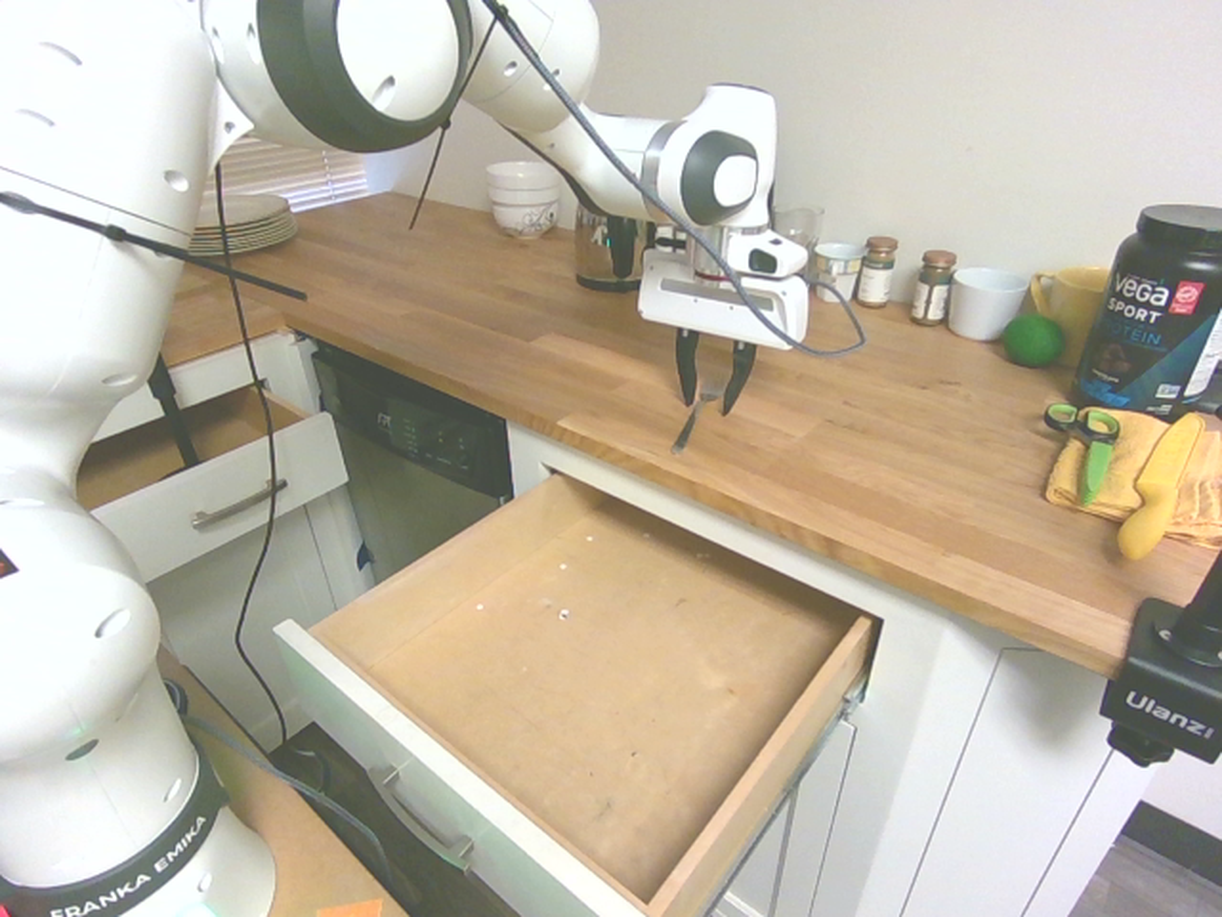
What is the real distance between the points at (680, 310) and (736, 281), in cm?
7.9
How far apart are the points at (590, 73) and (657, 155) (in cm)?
16.5
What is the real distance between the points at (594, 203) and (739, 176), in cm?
14.9
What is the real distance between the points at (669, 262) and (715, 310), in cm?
7.6
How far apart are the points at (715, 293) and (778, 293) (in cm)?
7.7
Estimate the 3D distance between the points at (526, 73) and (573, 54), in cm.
3.7
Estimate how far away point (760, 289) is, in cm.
78.9
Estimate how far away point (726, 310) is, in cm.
82.3
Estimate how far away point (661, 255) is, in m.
0.857
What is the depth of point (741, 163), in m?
0.692
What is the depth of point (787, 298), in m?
0.772
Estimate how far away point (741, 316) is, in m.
0.815
